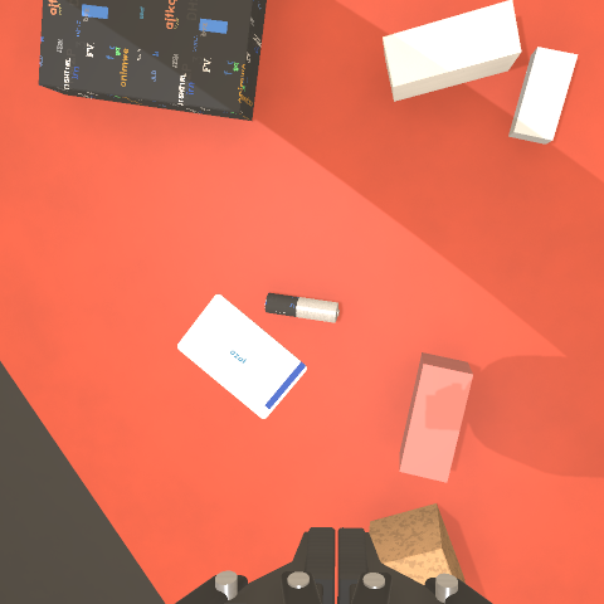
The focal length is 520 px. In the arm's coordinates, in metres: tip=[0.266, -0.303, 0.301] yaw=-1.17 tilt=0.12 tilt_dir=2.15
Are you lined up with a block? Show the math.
Block: pixel (434, 417)
Going straight down, the gripper lands at: (379, 341)
Gap right in the picture ≈ 0.038 m
Gap up in the picture ≈ -0.043 m
Picture right, in the arm's axes = (cos(yaw), sin(yaw)) = (cos(-1.17), sin(-1.17)) = (0.390, -0.921)
Picture up, in the arm's axes = (-sin(yaw), cos(yaw)) = (0.921, 0.390)
Move = gap right × picture right + gap up × picture up = 0.038 × (0.390, -0.921) + (-0.043) × (0.921, 0.390) = (-0.025, -0.052) m
New position = tip + move = (0.266, -0.303) + (-0.025, -0.052) = (0.241, -0.355) m
Distance to move = √((-0.025)² + (-0.052)²) = 0.058 m
Lined up (within 0.02 m)? 0.058 ≥ 0.02, so no
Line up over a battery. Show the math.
Battery: pixel (302, 307)
Going straight down, the gripper lands at: (379, 341)
Gap right in the picture ≈ -0.053 m
Gap up in the picture ≈ 0.024 m
Picture right, in the arm's axes = (cos(yaw), sin(yaw)) = (cos(-1.17), sin(-1.17)) = (0.390, -0.921)
Picture up, in the arm's axes = (-sin(yaw), cos(yaw)) = (0.921, 0.390)
Move = gap right × picture right + gap up × picture up = -0.053 × (0.390, -0.921) + 0.024 × (0.921, 0.390) = (0.001, 0.058) m
New position = tip + move = (0.266, -0.303) + (0.001, 0.058) = (0.267, -0.245) m
Distance to move = √(0.001² + 0.058²) = 0.058 m
Lined up before the move (within 0.02 m)? 0.058 ≥ 0.02, so no
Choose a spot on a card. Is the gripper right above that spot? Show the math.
Card: pixel (242, 356)
Going straight down, the gripper lands at: (379, 341)
Gap right in the picture ≈ -0.101 m
Gap up in the picture ≈ -0.016 m
Picture right, in the arm's axes = (cos(yaw), sin(yaw)) = (cos(-1.17), sin(-1.17)) = (0.390, -0.921)
Picture up, in the arm's axes = (-sin(yaw), cos(yaw)) = (0.921, 0.390)
Move = gap right × picture right + gap up × picture up = -0.101 × (0.390, -0.921) + (-0.016) × (0.921, 0.390) = (-0.054, 0.087) m
New position = tip + move = (0.266, -0.303) + (-0.054, 0.087) = (0.212, -0.216) m
Distance to move = √((-0.054)² + 0.087²) = 0.102 m
Lined up (within 0.02 m)? 0.102 ≥ 0.02, so no
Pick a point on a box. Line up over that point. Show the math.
Box: pixel (415, 544)
Going straight down, the gripper lands at: (379, 341)
Gap right in the picture ≈ 0.028 m
Gap up in the picture ≈ -0.126 m
Picture right, in the arm's axes = (cos(yaw), sin(yaw)) = (cos(-1.17), sin(-1.17)) = (0.390, -0.921)
Picture up, in the arm's axes = (-sin(yaw), cos(yaw)) = (0.921, 0.390)
Move = gap right × picture right + gap up × picture up = 0.028 × (0.390, -0.921) + (-0.126) × (0.921, 0.390) = (-0.105, -0.075) m
New position = tip + move = (0.266, -0.303) + (-0.105, -0.075) = (0.161, -0.378) m
Distance to move = √((-0.105)² + (-0.075)²) = 0.129 m
Lined up before the move (within 0.02 m)? 0.129 ≥ 0.02, so no
